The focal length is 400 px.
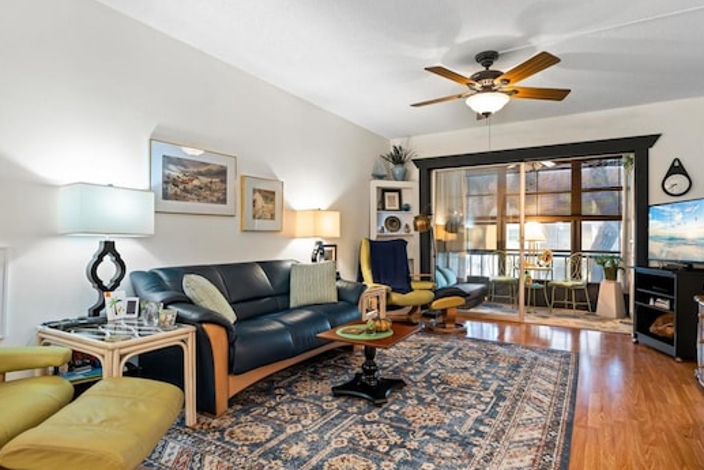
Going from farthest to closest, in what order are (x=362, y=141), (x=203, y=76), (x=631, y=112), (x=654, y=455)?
1. (x=362, y=141)
2. (x=631, y=112)
3. (x=203, y=76)
4. (x=654, y=455)

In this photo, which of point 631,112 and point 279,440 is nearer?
point 279,440

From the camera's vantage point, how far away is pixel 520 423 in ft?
7.67

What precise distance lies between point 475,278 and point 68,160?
496cm

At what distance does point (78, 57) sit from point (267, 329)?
2.18 meters

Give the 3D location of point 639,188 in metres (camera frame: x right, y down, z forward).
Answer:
(3.39, -0.54, 4.39)

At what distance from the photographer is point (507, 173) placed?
18.1 feet

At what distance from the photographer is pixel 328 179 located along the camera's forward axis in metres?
4.98

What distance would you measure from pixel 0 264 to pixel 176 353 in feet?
3.50

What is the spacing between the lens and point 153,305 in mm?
2531

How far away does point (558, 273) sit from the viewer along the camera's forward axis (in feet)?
21.0

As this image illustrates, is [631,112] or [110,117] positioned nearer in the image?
[110,117]

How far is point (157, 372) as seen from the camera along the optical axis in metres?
2.77

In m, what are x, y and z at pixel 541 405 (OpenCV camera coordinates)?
(1.28, 1.15, 2.58)

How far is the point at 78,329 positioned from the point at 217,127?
1.98m

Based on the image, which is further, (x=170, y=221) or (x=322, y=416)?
(x=170, y=221)

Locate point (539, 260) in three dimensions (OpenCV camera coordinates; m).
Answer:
(3.17, 0.43, 6.41)

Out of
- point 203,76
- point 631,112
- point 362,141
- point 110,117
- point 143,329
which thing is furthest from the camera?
point 362,141

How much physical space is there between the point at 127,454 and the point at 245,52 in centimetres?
305

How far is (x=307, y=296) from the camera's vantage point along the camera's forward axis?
383 cm

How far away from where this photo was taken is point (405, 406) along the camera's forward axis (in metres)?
2.60

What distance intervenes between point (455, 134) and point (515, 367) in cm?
349

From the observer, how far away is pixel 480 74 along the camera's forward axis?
3085 millimetres
